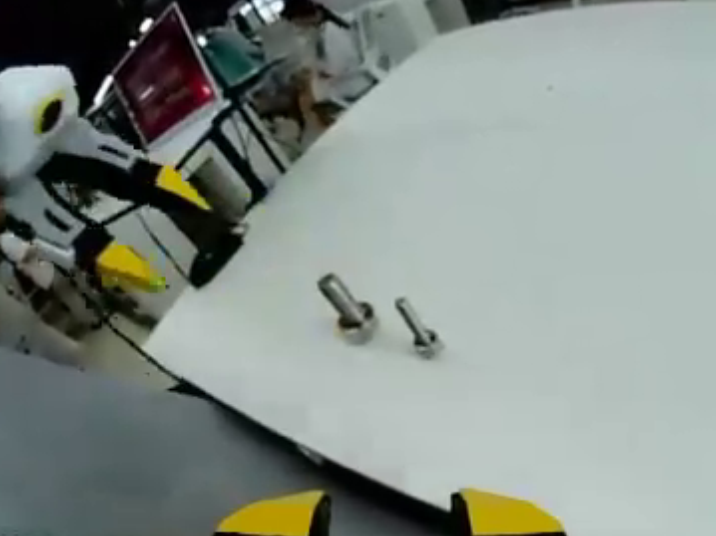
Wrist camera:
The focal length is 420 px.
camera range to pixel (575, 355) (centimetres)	26.1
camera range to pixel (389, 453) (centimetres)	28.0
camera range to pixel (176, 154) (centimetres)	72.2
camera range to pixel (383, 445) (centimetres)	28.8
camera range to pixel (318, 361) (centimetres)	38.8
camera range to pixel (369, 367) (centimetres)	35.1
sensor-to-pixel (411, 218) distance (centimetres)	48.3
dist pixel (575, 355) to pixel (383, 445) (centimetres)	15.2
